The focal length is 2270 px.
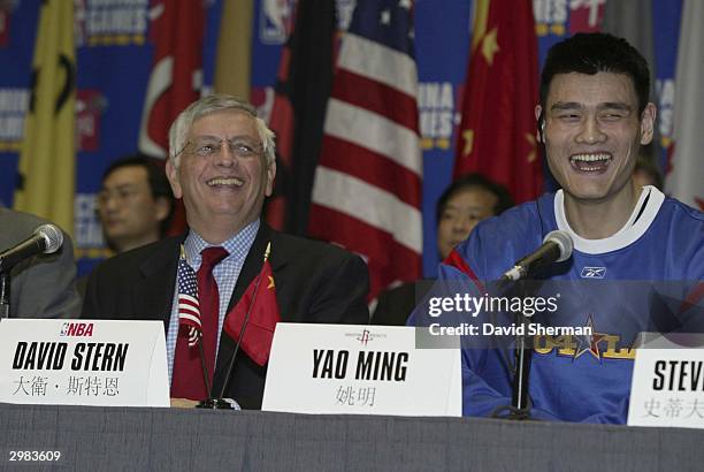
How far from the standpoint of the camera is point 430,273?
36.7 feet

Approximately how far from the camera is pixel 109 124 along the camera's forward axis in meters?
12.3

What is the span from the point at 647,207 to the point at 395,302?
13.0 feet

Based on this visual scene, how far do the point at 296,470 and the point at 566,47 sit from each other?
6.17 ft

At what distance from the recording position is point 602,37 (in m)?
5.71

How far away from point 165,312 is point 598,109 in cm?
156

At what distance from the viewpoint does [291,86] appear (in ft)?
35.9

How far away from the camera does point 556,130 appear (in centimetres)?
567

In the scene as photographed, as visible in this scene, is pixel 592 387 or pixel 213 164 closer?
pixel 592 387

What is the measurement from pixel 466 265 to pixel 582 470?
185 centimetres

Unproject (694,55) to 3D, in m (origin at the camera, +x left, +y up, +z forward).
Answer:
(-1.49, 0.78, 9.89)

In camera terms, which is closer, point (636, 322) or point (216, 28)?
point (636, 322)

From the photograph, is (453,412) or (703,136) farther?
(703,136)

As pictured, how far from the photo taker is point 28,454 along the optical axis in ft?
14.7

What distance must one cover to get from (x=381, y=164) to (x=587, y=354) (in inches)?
214

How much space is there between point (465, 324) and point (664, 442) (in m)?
1.08

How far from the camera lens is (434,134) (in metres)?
11.2

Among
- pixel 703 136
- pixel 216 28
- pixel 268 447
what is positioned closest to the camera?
pixel 268 447

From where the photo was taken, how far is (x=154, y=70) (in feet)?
38.2

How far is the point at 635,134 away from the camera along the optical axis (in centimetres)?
562

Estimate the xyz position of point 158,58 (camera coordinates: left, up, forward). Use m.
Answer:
(1.00, 0.91, 11.68)

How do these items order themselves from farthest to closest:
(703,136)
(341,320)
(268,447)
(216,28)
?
(216,28) > (703,136) > (341,320) > (268,447)

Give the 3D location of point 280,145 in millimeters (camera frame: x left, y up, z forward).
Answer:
(339, 426, 10734)
